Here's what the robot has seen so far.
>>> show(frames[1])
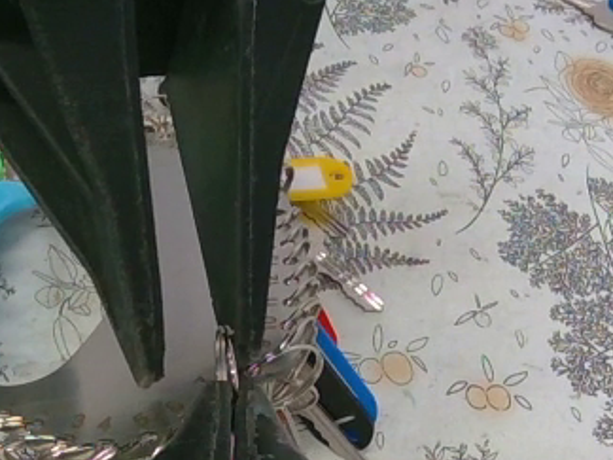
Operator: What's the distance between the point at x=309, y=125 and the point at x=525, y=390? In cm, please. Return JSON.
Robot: {"value_cm": 13.8}
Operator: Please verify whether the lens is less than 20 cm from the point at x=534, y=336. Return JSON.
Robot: {"value": false}
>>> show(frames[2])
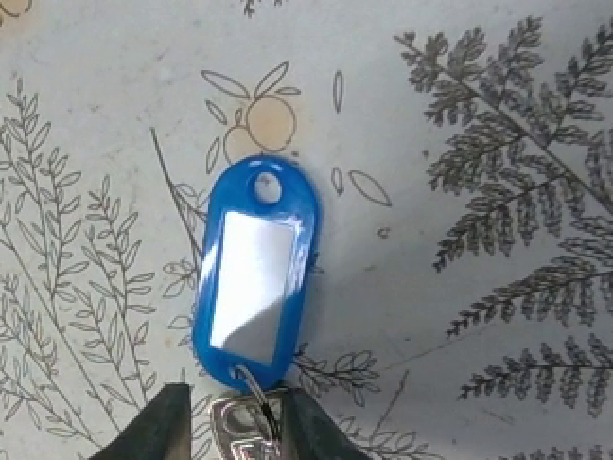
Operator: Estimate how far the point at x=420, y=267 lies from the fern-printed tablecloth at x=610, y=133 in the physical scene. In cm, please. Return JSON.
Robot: {"value_cm": 3.8}
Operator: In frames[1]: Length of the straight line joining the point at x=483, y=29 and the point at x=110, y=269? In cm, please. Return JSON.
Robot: {"value_cm": 29.0}
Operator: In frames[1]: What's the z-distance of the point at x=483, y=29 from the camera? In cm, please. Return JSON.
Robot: {"value_cm": 38.5}
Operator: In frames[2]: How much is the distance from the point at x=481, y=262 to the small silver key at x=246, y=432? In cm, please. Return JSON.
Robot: {"value_cm": 6.3}
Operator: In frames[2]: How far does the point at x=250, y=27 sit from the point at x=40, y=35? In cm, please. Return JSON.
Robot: {"value_cm": 4.6}
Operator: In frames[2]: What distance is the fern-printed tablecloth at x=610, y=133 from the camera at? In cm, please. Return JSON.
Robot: {"value_cm": 12.3}
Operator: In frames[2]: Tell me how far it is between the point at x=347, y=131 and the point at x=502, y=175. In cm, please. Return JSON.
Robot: {"value_cm": 2.8}
